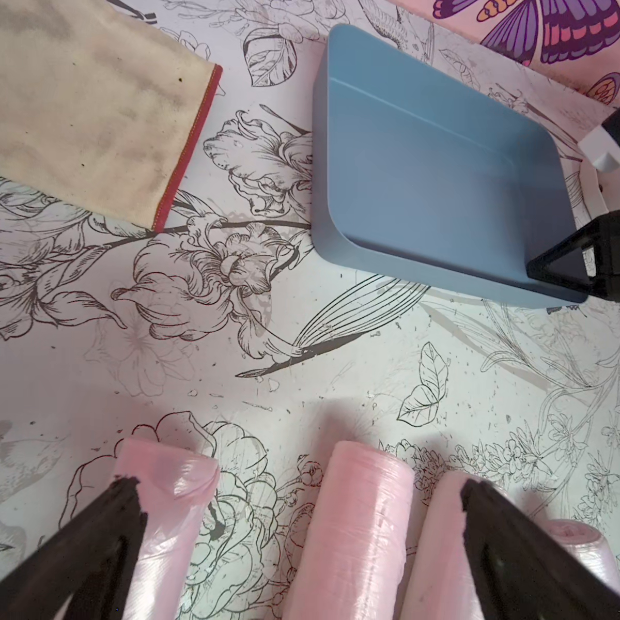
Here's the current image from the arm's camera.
In the gripper frame, what's the up/down move from the current aim to the roll near [350, 571]? 8.8cm down
Quick one: fingertip distance to the blue-grey storage box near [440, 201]? 28.9cm
Checking alignment with the roll near [350, 571]: does the arm go left or right? right
From this vantage point, how far off is the roll near [350, 571]? 16.1cm
